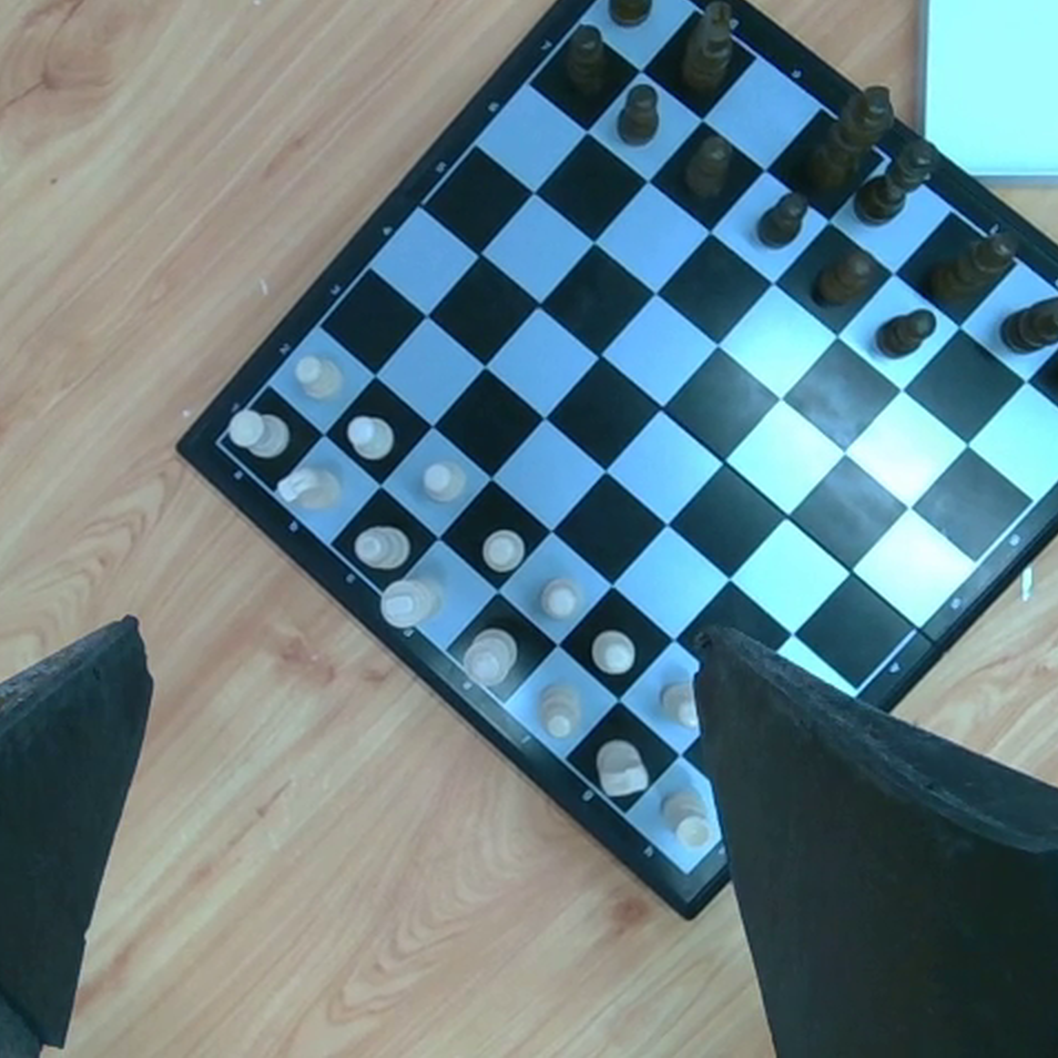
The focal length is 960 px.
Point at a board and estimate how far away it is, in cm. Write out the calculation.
Location: (801, 491)
Edge pixels: (417, 164), (949, 645)
Span in the image = √((949 - 417)² + (645 - 164)²) = 717 px
Physical span ≈ 27.8 cm
Depth = focal length · physical span / span in the image = 960 · 27.8 / 717 = 37.2 cm
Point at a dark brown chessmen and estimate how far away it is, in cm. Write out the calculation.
Location: (886, 191)
Edge pixels: (860, 219), (932, 147)
Span in the image = √((932 - 860)² + (219 - 147)²) = 102 px
Physical span ≈ 3.4 cm
Depth = focal length · physical span / span in the image = 960 · 3.4 / 102 = 32.0 cm
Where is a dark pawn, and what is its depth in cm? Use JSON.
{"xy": [781, 220], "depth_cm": 34.9}
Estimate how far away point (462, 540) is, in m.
0.382
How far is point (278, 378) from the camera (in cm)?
39.4
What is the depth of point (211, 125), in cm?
41.7
